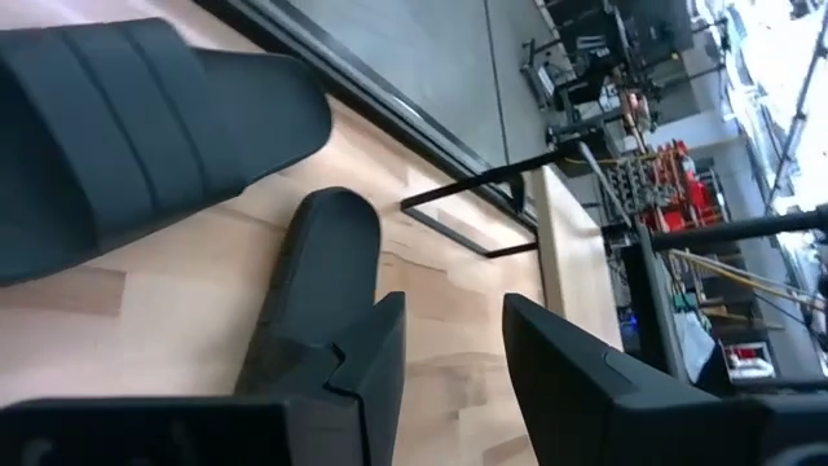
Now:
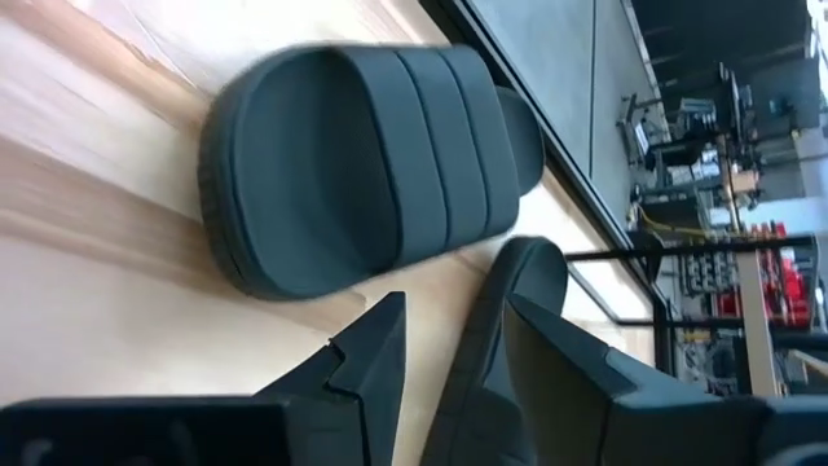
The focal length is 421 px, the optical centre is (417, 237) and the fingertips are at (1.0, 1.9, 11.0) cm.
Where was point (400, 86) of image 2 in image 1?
[63, 69]
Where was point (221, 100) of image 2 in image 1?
out of view
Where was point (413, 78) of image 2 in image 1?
[81, 58]
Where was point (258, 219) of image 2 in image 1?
out of view
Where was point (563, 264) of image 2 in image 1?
[369, 208]
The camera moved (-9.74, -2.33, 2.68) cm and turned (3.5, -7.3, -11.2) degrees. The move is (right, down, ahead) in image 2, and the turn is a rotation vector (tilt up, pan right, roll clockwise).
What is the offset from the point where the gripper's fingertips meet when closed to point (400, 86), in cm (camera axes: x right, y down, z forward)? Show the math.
In image 1: (63, 69)
Lens distortion: small
Without the rotation = (63, 69) rotated by (-3.5, 7.3, 11.2) degrees = (184, 58)
Shift in x = 184 − 400 = -216 px
Pixels from centre = 184 − 417 = -233 px
Depth = (focal length × move right − pixels from centre × move ahead) / shift = (421 × (-9.74) − (-233) × 2.68) / (-216) = (-4100.54 − (-624.44)) / (-216) = -3476.1 / (-216) = 16.1 cm
Right of the camera = (x − centre x) × depth / focal length = (400 − 417) × 16.1 / 421 = -0.7 cm
Down from the camera = (y − centre y) × depth / focal length = (86 − 237) × 16.1 / 421 = -5.8 cm
From the fingertips = (right, down, depth) − fingertips = (-0.7, -5.8, 16.1) − (1.0, 1.9, 11.0) = (-1.7, -7.7, 5.1) cm
Between the fingers? no
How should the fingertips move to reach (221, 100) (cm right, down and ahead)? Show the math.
In image 1: out of view, so can't triangulate
Estimated depth ≈ 13.9 cm
Right of the camera = (x − centre x) × depth / focal length = (221 − 417) × 13.9 / 421 = -6.5 cm
Down from the camera = (y − centre y) × depth / focal length = (100 − 237) × 13.9 / 421 = -4.5 cm
From the fingertips = (right, down, depth) − fingertips = (-6.5, -4.5, 13.9) − (1.0, 1.9, 11.0) = (-7.5, -6.4, 2.9) cm
Between the fingers? no
